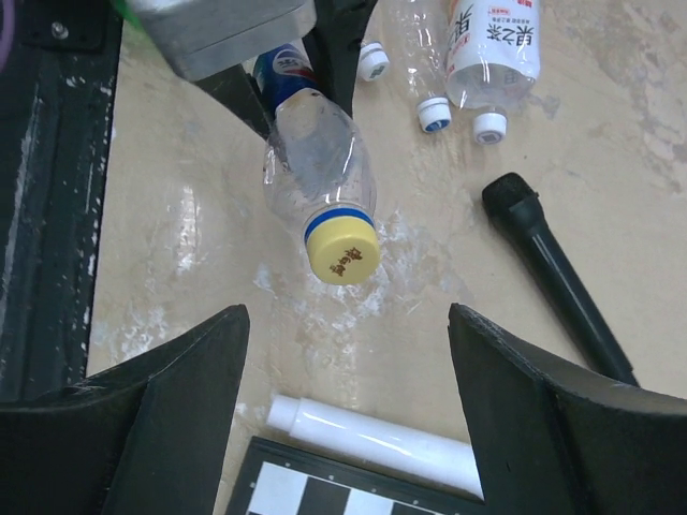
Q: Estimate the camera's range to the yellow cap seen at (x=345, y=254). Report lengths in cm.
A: 17.0cm
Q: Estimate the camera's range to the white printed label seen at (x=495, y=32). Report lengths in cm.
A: 38.7cm
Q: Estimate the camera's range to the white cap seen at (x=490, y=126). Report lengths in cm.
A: 39.1cm
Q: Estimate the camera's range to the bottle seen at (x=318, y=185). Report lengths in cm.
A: 18.7cm
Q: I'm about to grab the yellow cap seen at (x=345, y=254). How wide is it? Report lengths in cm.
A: 2.8cm
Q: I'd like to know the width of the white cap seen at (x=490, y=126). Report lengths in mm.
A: 29mm
